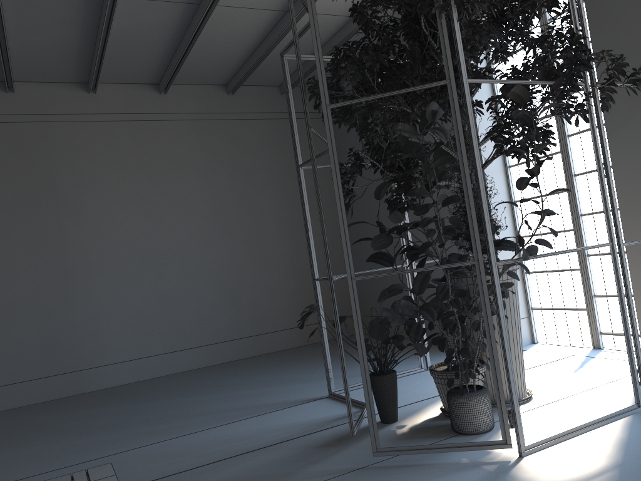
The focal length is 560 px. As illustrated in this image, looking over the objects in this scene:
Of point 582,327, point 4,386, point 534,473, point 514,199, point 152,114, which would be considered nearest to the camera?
point 534,473

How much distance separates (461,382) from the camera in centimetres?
387

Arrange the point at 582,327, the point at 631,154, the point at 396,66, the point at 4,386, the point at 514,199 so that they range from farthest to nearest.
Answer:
the point at 4,386
the point at 514,199
the point at 582,327
the point at 631,154
the point at 396,66

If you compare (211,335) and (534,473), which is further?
(211,335)

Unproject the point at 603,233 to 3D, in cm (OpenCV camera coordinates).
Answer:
(285, -7, 558)

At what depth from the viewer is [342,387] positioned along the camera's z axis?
5472 mm

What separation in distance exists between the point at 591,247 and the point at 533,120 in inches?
38.3

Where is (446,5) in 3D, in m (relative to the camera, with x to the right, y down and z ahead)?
(0.74, -1.39, 3.28)

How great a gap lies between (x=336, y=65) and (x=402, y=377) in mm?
3180

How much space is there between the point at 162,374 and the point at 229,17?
4948 millimetres

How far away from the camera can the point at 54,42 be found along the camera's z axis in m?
6.57

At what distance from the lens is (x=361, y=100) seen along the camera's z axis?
346 centimetres

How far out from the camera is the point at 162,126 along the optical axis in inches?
330

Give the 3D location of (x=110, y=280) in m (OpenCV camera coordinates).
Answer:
(-2.96, 0.56, 7.84)

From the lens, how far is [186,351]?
26.9ft

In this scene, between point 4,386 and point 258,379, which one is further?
point 4,386

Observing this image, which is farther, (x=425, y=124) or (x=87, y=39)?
(x=87, y=39)

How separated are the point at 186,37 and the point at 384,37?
3.54 meters

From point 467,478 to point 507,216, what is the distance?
13.4 ft

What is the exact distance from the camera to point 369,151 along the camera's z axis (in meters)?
4.40

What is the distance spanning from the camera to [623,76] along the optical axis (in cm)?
382

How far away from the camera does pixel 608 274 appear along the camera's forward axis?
5583mm

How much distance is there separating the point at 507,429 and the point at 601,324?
3071 mm
